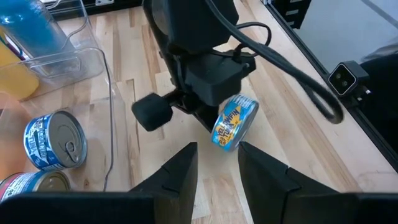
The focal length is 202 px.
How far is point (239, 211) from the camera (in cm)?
27.2
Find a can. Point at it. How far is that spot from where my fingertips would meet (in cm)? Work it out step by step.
Where the fingertips would meet: pixel (219, 148), depth ≈ 11.0 cm
Can: pixel (233, 122), depth ≈ 24.5 cm
Ahead = object depth - fingertip depth = 24.5 - 11.0 = 13.5 cm
Right of the fingertips ≈ 2.9 cm
Down from the fingertips ≈ -0.9 cm
Distance = sqrt(ahead^2 + right^2 + down^2) = sqrt(13.5^2 + 2.9^2 + (-0.9)^2) = 13.8 cm
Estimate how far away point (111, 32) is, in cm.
51.0
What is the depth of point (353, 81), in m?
0.324
